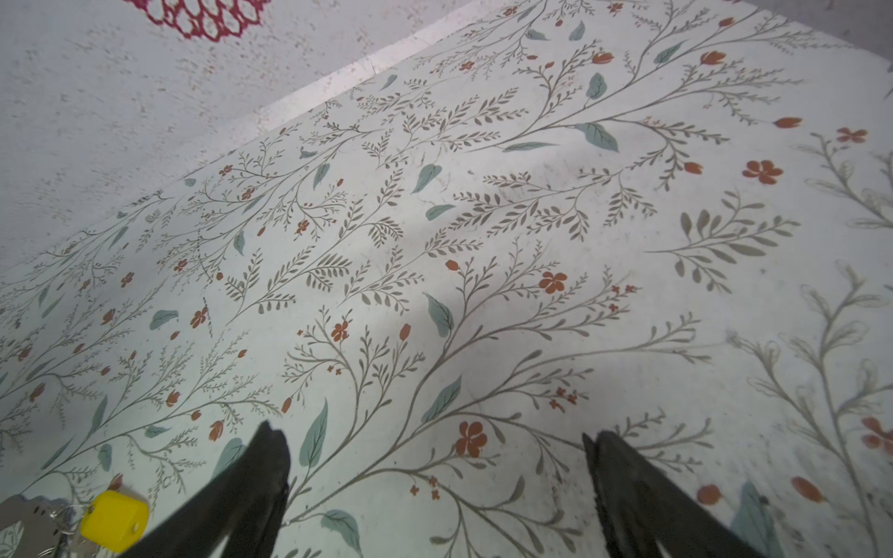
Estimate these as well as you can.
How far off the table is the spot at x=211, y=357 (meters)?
0.000
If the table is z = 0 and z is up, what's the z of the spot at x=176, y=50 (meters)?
0.090
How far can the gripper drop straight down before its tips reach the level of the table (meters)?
0.065
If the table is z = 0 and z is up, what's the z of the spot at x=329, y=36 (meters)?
0.036
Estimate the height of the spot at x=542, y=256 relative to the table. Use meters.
0.000
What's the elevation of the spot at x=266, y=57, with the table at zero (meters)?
0.048
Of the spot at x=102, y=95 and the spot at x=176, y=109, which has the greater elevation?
spot at x=102, y=95
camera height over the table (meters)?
0.167
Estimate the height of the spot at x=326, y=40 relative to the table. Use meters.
0.035
